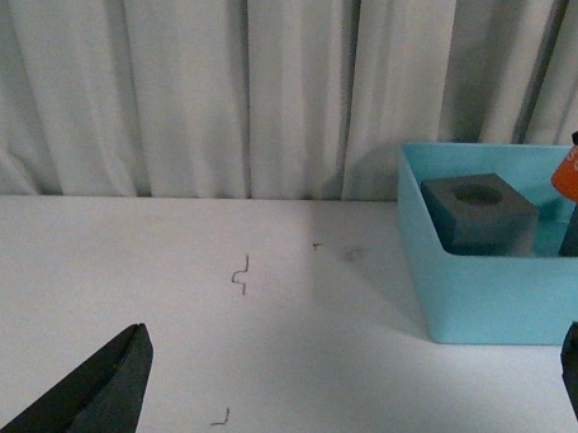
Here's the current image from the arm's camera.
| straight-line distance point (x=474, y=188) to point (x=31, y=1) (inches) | 20 |
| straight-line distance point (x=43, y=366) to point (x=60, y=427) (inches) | 17 |
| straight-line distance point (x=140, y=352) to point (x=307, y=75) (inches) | 21 |
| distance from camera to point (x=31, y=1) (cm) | 53 |
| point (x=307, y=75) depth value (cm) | 58 |
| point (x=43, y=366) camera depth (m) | 0.44 |
